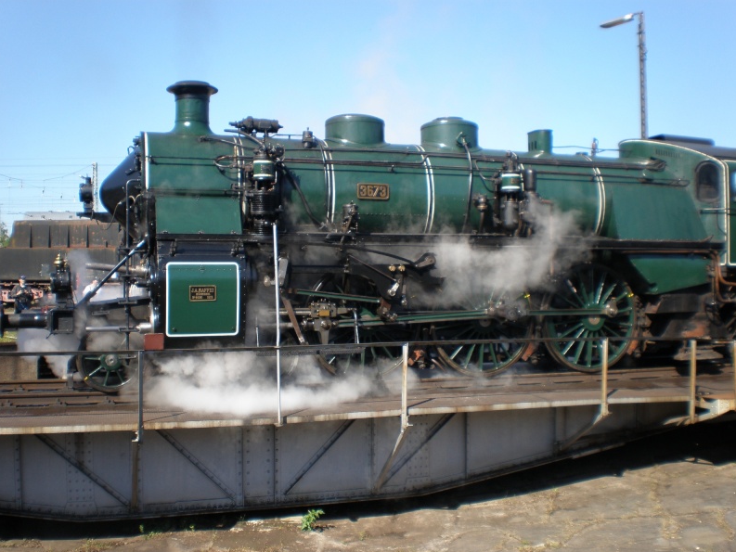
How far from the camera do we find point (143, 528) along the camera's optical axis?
24.0ft

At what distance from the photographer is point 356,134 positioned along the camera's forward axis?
31.4 feet

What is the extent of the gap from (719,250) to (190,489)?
8.32m

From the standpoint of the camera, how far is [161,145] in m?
8.37

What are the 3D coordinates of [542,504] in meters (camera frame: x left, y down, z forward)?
(-2.05, 2.68, 8.22)

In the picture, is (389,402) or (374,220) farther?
(374,220)

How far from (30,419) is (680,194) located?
30.5 ft

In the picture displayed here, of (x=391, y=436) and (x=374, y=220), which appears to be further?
(x=374, y=220)

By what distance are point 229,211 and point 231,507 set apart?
334 cm

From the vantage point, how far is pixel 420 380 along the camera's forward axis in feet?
28.7

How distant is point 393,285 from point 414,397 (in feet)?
5.22

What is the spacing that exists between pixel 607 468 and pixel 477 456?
89.1 inches

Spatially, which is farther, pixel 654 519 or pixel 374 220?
pixel 374 220

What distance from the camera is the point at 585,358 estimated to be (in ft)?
32.9

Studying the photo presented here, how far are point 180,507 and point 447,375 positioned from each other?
3.80 m

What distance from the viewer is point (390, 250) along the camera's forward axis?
8969 mm

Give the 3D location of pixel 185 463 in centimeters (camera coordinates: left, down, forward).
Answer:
(186, 191, 713)

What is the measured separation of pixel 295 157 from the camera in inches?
353

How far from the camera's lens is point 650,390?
8.65 m

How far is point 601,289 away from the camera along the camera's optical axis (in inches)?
397

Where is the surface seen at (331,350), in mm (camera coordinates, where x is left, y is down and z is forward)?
(376, 772, 7277)
